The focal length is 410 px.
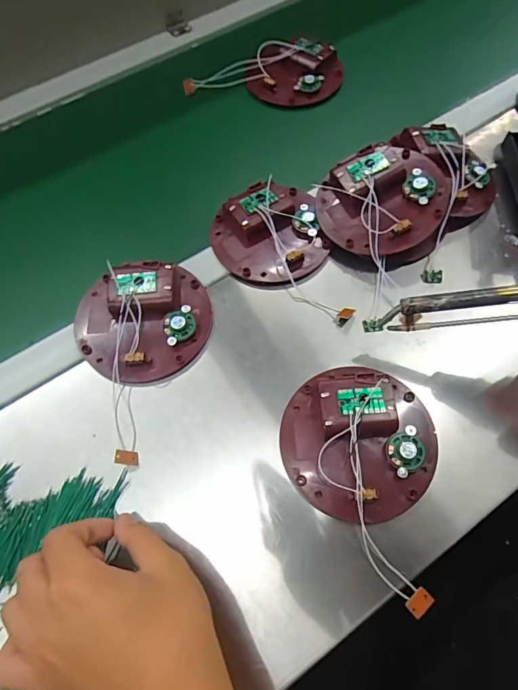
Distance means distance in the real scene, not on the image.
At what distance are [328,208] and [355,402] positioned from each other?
202mm

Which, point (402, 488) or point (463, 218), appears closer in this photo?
point (402, 488)

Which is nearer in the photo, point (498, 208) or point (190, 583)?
point (190, 583)

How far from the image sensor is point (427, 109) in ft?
3.12

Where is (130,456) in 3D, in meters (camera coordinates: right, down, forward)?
(-0.103, 0.090, 0.329)

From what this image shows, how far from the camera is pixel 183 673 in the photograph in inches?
8.09

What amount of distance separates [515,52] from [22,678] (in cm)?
119.5

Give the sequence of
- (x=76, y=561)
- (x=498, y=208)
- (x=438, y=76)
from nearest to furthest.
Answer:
(x=76, y=561)
(x=498, y=208)
(x=438, y=76)

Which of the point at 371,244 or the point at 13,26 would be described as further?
the point at 13,26

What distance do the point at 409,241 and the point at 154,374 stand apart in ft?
0.86

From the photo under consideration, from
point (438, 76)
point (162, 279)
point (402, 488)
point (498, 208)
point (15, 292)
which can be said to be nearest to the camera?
point (402, 488)

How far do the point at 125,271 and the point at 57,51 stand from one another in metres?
0.53

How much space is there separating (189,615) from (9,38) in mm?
843

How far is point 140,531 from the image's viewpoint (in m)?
0.28

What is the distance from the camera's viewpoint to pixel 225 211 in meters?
0.43

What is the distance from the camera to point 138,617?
0.22 meters

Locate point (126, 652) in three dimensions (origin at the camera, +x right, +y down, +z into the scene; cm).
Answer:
(-6.7, 15.7, 20.4)

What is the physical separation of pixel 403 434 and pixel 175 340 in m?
0.21

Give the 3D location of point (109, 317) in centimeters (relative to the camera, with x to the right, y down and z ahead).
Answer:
(-13.7, -2.5, 38.3)

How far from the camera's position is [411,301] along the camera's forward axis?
12.01 inches

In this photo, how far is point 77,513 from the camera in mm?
310

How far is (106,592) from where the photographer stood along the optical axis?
21.8cm

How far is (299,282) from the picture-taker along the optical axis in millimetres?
398
